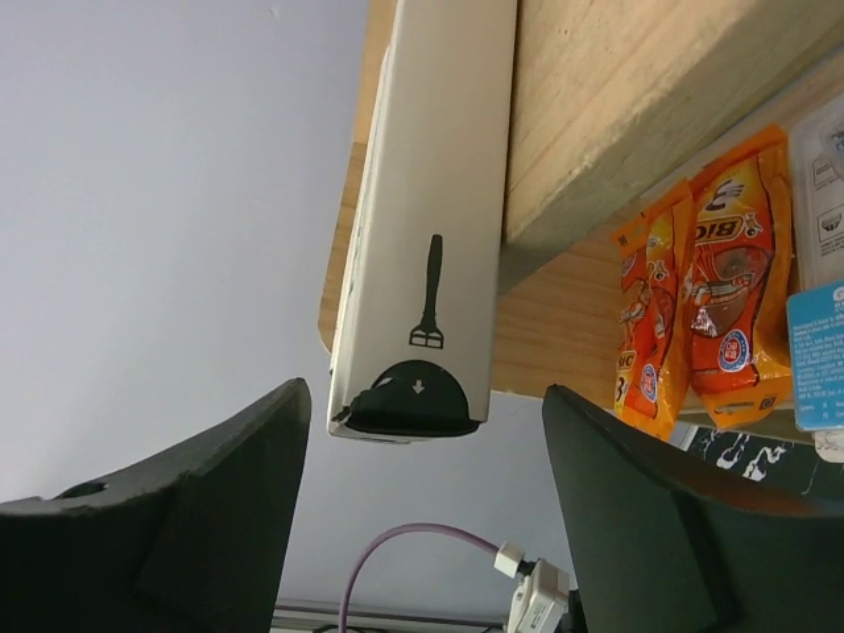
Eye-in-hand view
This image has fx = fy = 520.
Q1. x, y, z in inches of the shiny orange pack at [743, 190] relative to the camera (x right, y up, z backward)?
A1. (7.3, 3.1, -11.9)

